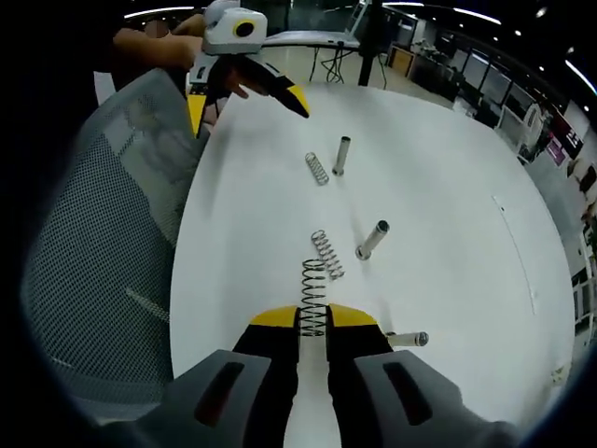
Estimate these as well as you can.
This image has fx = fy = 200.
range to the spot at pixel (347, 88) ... 480 millimetres.
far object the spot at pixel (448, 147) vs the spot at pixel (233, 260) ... The spot at pixel (448, 147).
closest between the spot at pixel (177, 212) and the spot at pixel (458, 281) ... The spot at pixel (458, 281).
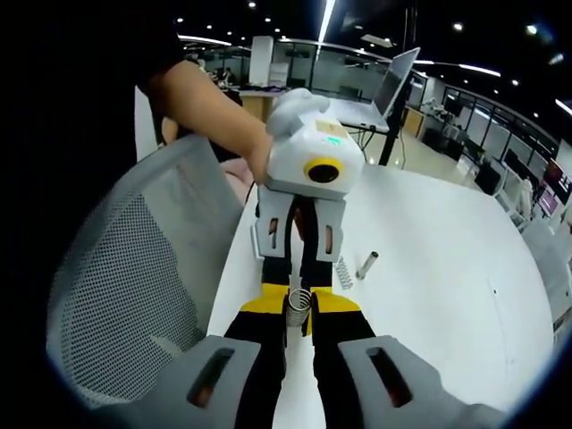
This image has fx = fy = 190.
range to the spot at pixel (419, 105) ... 3945 millimetres.
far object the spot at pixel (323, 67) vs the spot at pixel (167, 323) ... The spot at pixel (323, 67).
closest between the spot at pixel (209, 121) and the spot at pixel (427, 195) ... The spot at pixel (209, 121).
